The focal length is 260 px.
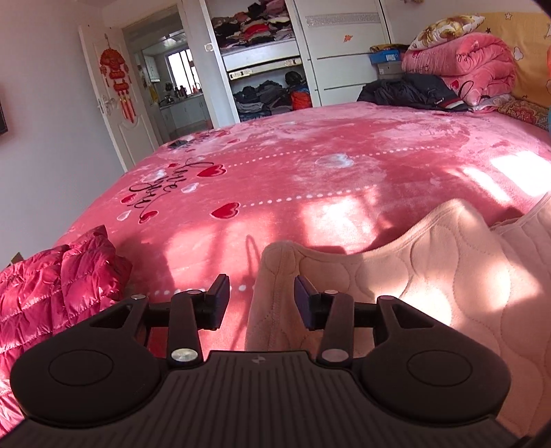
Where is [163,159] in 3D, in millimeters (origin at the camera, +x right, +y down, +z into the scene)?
(-445, -258, 934)

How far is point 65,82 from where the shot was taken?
1308 mm

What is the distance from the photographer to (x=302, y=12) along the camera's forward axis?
1645mm

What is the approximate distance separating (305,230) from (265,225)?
0.205 feet

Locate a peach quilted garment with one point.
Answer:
(431, 283)

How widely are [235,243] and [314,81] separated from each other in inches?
83.92

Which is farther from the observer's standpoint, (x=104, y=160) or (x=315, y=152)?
(x=104, y=160)

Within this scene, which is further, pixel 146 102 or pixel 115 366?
pixel 146 102

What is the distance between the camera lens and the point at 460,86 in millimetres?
725

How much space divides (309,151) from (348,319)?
0.561m

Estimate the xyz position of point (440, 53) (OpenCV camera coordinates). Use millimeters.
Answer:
(738, -731, 757)

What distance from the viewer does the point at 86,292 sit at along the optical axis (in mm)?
187

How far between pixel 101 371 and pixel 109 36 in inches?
120.68

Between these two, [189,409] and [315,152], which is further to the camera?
[315,152]

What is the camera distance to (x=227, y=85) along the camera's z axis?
1.948 m

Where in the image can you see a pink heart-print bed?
[310, 179]

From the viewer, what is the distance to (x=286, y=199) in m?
0.418

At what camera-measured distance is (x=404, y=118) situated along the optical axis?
2.475ft

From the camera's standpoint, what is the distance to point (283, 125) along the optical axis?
96.0 cm
